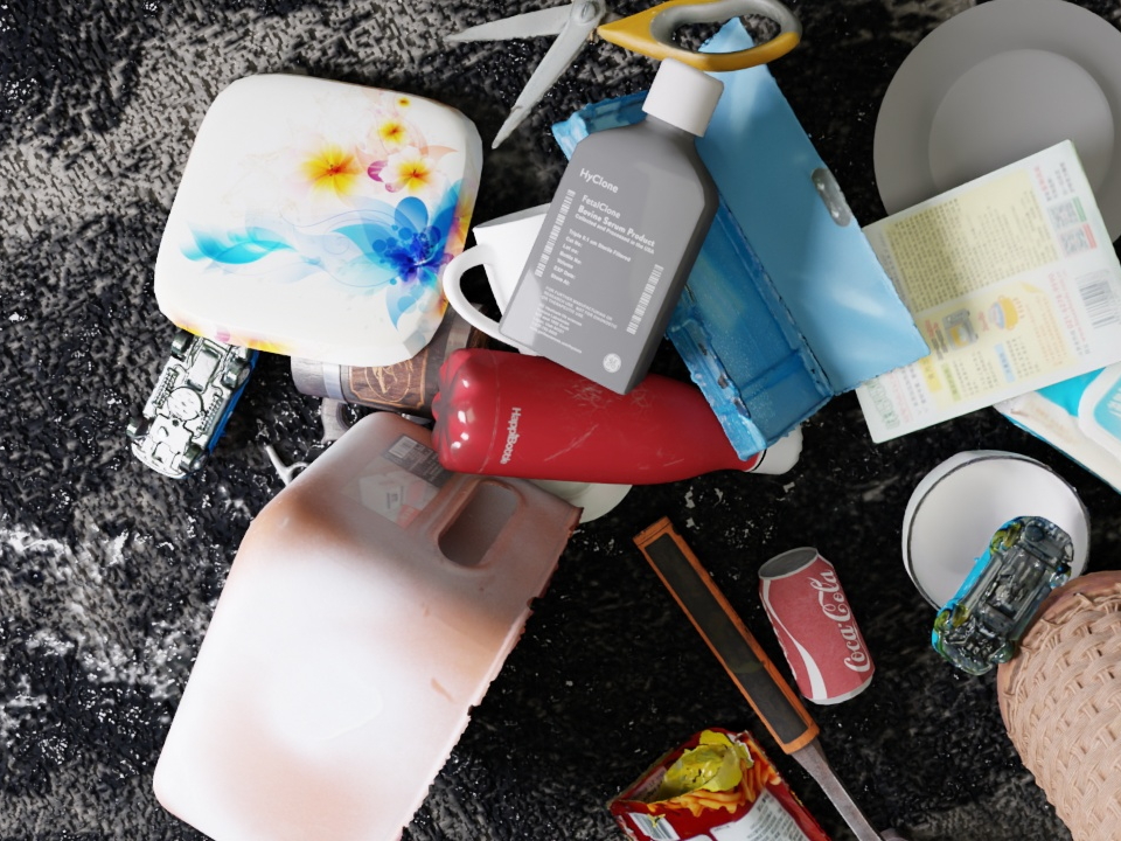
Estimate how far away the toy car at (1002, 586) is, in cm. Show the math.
Opposite edges: (1056, 523), (952, 665)
Physical span across the view ≈ 10.7 cm
Span in pixels = √((1056 - 952)² + (665 - 523)²) = 176 px
Focal length ≈ 1070 px
Distance = focal length · physical span / span in pixels = 1070 · 10.7 / 176 = 65.1 cm
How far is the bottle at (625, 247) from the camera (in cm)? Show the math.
Opposite edges: (691, 66), (563, 366)
Physical span across the view ≈ 18.0 cm
Span in pixels = √((691 - 563)² + (366 - 66)²) = 326 px
Distance = focal length · physical span / span in pixels = 1070 · 18.0 / 326 = 59.1 cm
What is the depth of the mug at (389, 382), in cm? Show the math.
Opposite edges: (300, 392), (486, 336)
Physical span across the view ≈ 12.7 cm
Span in pixels = √((486 - 300)² + (392 - 336)²) = 194 px
Distance = focal length · physical span / span in pixels = 1070 · 12.7 / 194 = 70.0 cm
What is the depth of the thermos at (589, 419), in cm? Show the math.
Opposite edges: (432, 407), (801, 445)
Physical span across the view ≈ 22.9 cm
Span in pixels = √((801 - 432)² + (445 - 407)²) = 371 px
Distance = focal length · physical span / span in pixels = 1070 · 22.9 / 371 = 66.0 cm
